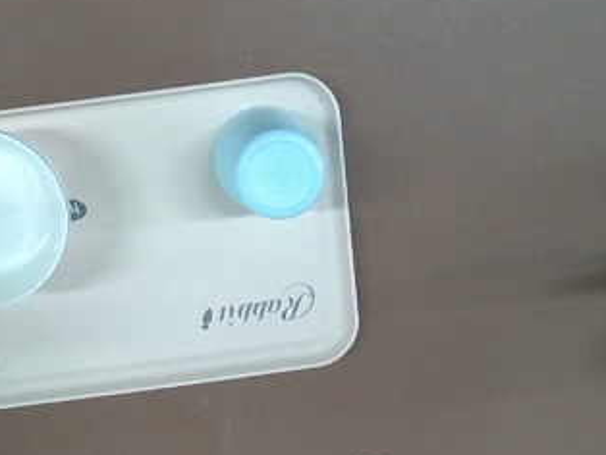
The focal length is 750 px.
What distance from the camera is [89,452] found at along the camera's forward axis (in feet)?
1.864

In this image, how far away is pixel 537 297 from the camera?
1.989ft

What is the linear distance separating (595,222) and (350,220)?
18.6cm

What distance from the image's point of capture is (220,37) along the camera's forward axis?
0.520 metres

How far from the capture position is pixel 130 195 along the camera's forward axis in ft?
1.741

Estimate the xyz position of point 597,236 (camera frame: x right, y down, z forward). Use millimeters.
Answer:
(218, 5, 604)

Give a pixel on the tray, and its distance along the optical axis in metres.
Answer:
(120,322), 0.549 metres

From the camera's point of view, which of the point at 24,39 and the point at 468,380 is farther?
the point at 468,380

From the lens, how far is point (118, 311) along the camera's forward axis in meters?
0.547

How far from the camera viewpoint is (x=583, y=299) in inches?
24.15

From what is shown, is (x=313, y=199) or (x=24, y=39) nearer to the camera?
(x=313, y=199)

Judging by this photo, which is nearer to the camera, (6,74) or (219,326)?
(6,74)

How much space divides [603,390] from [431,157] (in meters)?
0.237

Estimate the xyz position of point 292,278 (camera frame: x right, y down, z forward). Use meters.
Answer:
(-0.009, 0.038, 0.566)

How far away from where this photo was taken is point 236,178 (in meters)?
0.428

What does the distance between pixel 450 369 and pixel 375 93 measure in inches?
8.74

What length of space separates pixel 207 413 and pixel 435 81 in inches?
11.84

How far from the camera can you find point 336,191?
55.9 centimetres
